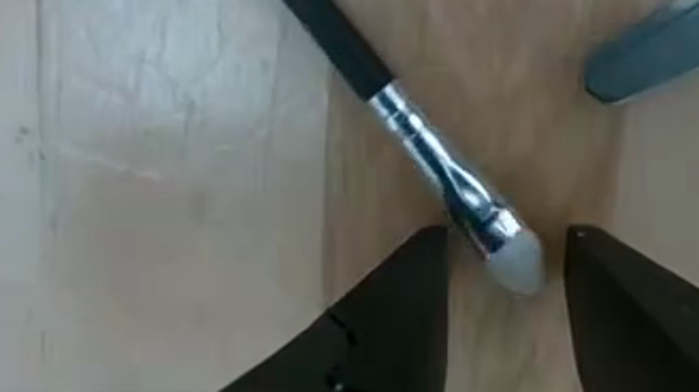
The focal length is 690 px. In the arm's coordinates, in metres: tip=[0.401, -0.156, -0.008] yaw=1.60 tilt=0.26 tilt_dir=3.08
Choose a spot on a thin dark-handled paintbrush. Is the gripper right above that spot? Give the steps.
Thin dark-handled paintbrush: pixel (310, 15)
Spot straight below the gripper: (515, 261)
Gap right in the image ~ -0.031 m
Gap up in the image ~ 0.038 m
Image right, in the arm's axes = (cos(yaw), sin(yaw)) = (cos(1.60), sin(1.60)) = (-0.029, 1.000)
Image up, in the arm's axes = (-sin(yaw), cos(yaw)) = (-1.000, -0.029)
Move = gap right * image right + gap up * image up = -0.031 * (-0.029, 1.000) + 0.038 * (-1.000, -0.029) = (-0.037, -0.032) m
Goal = tip + move = (0.401, -0.156) + (-0.037, -0.032) = (0.364, -0.188) m
Length of the move = sqrt((-0.037)**2 + (-0.032)**2) = 0.049 m
Lined up (within 0.02 m)? 0.049 >= 0.02, so no
